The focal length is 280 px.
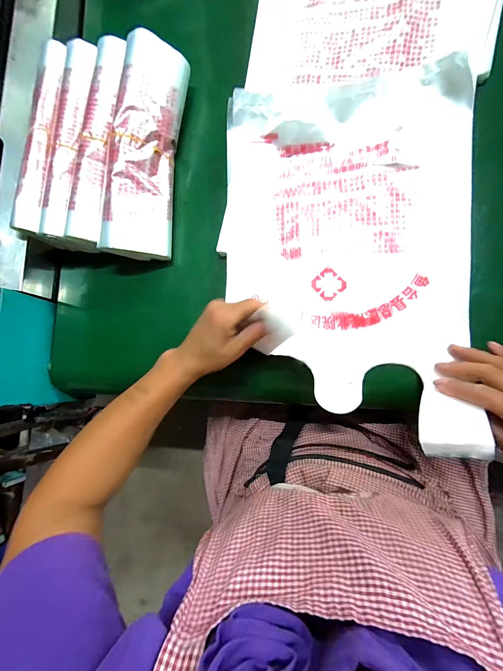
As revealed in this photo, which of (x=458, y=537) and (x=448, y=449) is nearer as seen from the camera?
(x=458, y=537)

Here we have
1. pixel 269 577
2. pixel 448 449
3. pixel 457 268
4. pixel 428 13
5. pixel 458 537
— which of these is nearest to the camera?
pixel 269 577

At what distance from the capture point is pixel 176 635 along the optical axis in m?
0.17

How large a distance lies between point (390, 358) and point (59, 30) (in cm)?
75.2

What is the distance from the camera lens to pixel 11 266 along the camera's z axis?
1.364 feet

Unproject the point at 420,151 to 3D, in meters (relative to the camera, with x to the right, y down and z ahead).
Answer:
(0.205, -0.223, 0.341)

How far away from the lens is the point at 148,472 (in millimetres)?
1096

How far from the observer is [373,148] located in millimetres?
362

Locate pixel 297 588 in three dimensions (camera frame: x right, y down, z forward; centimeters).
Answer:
(3.1, 17.1, 18.9)

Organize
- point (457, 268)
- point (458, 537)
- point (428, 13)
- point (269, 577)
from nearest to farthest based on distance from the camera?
point (269, 577) < point (458, 537) < point (457, 268) < point (428, 13)

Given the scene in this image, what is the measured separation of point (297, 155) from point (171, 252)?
0.736 ft

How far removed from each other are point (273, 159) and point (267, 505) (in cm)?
42.6

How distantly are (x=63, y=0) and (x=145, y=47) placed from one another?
0.26 m

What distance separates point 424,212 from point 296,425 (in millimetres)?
342

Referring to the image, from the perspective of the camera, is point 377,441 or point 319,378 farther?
point 377,441

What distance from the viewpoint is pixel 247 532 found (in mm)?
240

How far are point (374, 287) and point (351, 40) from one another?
1.124 feet

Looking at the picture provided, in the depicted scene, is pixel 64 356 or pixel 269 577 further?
pixel 64 356

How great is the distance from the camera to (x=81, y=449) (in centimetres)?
27.7

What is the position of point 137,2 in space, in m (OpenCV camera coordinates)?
(-0.226, -0.659, 0.557)

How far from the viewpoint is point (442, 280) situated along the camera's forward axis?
1.090ft

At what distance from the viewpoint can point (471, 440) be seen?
247 mm

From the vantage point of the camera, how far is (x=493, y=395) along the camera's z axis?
263 millimetres
